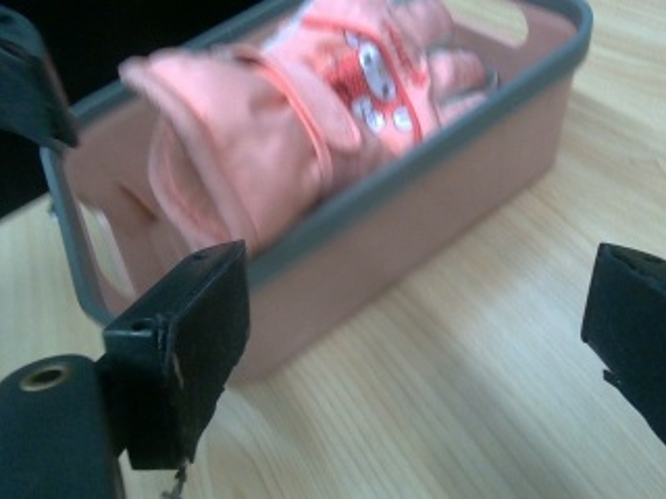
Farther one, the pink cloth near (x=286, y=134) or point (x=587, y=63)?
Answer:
Point (x=587, y=63).
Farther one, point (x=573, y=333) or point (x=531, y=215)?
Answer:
Point (x=531, y=215).
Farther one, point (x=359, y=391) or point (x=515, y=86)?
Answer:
Point (x=359, y=391).
